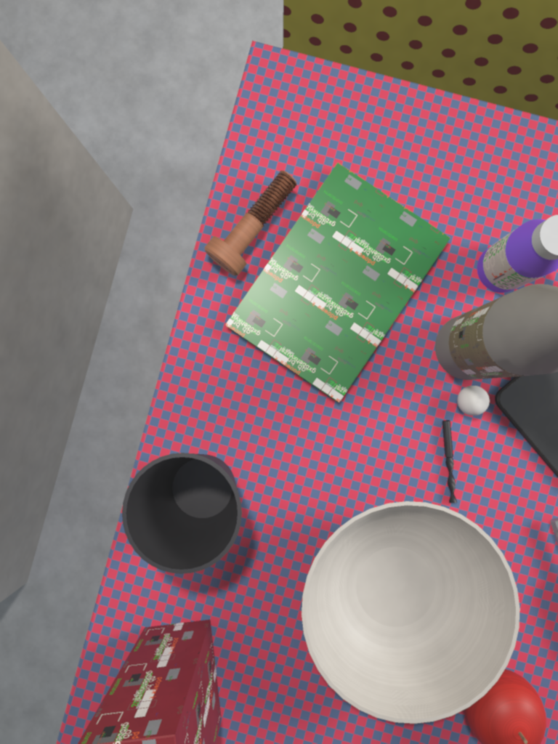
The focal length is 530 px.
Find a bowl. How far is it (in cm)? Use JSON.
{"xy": [410, 612], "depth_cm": 47.6}
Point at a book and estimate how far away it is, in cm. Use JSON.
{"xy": [338, 282], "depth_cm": 48.1}
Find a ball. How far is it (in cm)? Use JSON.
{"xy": [473, 400], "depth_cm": 46.2}
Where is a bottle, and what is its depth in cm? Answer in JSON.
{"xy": [521, 256], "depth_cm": 41.4}
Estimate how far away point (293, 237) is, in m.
0.48
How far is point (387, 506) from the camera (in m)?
0.43
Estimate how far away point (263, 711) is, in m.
0.48
